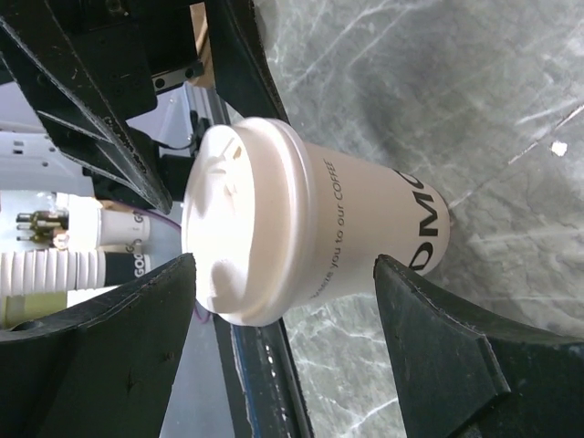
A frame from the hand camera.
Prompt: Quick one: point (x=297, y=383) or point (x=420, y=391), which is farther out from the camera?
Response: point (x=297, y=383)

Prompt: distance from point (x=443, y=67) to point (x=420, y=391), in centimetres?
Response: 18.0

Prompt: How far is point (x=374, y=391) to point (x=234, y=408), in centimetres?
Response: 22.9

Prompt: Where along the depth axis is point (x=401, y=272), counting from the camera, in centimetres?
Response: 11.8

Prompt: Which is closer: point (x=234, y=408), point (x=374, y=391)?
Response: point (x=374, y=391)

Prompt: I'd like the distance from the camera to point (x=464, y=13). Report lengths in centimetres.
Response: 19.5

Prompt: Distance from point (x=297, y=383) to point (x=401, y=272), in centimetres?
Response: 23.7

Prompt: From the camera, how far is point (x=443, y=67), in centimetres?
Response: 20.6

